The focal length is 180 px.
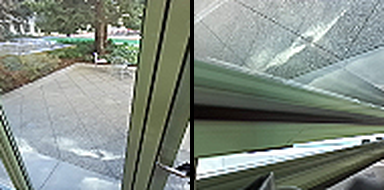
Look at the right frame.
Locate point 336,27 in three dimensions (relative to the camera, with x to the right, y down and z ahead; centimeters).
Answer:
(30.8, -44.0, 115.8)

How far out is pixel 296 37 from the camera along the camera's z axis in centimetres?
134.5

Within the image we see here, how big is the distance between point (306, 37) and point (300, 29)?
0.094m

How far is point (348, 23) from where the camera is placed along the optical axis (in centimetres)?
110.5

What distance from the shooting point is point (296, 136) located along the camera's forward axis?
193 mm

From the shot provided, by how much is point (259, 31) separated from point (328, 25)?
681 millimetres

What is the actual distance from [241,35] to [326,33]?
94.0cm

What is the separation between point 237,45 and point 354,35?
1.179 m

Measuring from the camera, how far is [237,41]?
183.7cm

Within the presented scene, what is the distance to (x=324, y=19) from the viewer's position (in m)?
1.222

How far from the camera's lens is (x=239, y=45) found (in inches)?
70.97

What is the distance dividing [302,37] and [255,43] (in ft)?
1.671

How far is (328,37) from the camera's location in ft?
3.871

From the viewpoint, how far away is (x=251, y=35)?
5.568ft

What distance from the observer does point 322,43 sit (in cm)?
119.7

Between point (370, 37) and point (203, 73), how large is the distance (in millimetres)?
1050

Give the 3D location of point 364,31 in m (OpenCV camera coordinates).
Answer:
(0.440, -0.371, 1.023)

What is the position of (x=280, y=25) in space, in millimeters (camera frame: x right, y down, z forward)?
(-71, -561, 1479)
